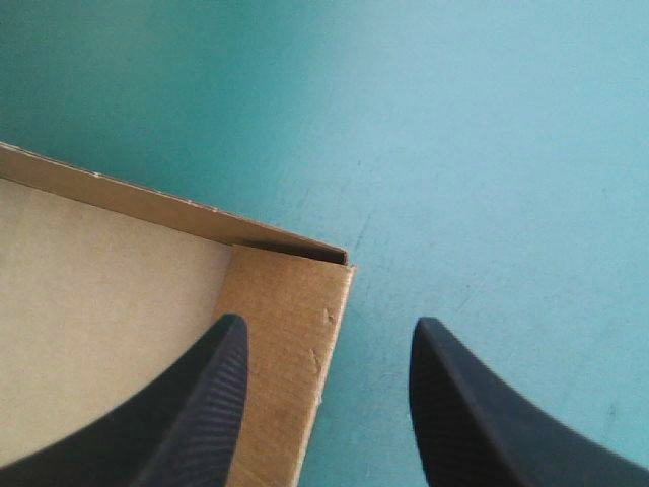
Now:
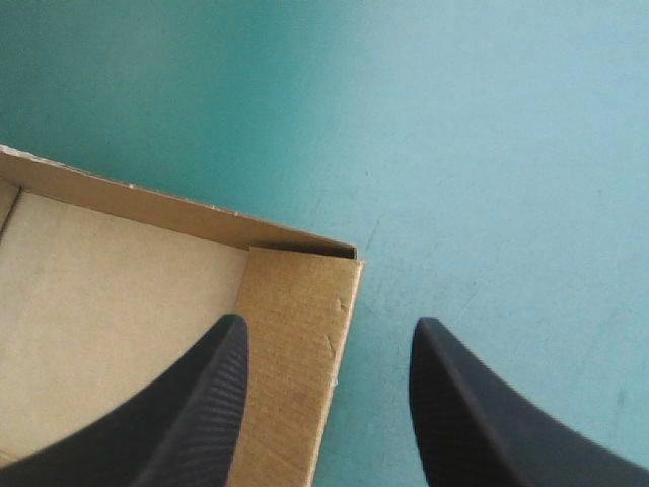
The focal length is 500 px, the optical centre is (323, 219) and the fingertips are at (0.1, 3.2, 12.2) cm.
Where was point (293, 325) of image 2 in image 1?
[277, 334]
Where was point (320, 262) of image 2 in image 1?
[308, 266]
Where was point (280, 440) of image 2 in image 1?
[260, 460]
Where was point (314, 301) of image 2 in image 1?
[300, 310]
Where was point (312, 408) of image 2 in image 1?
[294, 427]
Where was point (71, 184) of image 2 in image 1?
[33, 168]
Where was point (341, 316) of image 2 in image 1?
[328, 327]
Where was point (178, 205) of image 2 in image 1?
[152, 198]
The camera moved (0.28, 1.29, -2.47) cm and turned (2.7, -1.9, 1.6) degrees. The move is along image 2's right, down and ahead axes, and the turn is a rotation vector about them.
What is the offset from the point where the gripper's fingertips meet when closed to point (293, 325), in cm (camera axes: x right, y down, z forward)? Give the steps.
In image 1: (277, 334)
Lens distortion: small
With the camera's turn undone = (277, 334) rotated by (-2.7, 1.9, -1.6) degrees = (297, 360)
Shift in y = 360 - 325 = 35 px
Pixels from centre = 360 - 219 = 141 px
Depth = (focal length * move down - pixels from centre * move ahead) / shift = (500 * 1.29 - 141 * (-2.47)) / 35 = (645 - (-348.27)) / 35 = 993.27 / 35 = 28.4 cm
Right of the camera = (x - centre x) * depth / focal length = (293 - 323) * 28.4 / 500 = -1.7 cm
Down from the camera = (y - centre y) * depth / focal length = (325 - 219) * 28.4 / 500 = 6.0 cm
Offset = (right, down, depth) - fingertips = (-1.7, 6.0, 28.4) - (0.1, 3.2, 12.2) = (-1.8, 2.8, 16.2) cm
Is that point where the fingertips would close? no
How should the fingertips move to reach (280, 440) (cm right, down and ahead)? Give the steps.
In image 1: (260, 460)
Lens distortion: small
With the camera's turn undone = (260, 460) rotated by (-2.7, 1.9, -1.6) degrees = (283, 490)
Shift in y = 490 - 440 = 50 px
Pixels from centre = 490 - 219 = 271 px
Depth = (focal length * move down - pixels from centre * move ahead) / shift = (500 * 1.29 - 271 * (-2.47)) / 50 = (645 - (-669.37)) / 50 = 1314.37 / 50 = 26.3 cm
Right of the camera = (x - centre x) * depth / focal length = (280 - 323) * 26.3 / 500 = -2.3 cm
Down from the camera = (y - centre y) * depth / focal length = (440 - 219) * 26.3 / 500 = 11.6 cm
Offset = (right, down, depth) - fingertips = (-2.3, 11.6, 26.3) - (0.1, 3.2, 12.2) = (-2.4, 8.4, 14.1) cm
Is that point where the fingertips would close? no
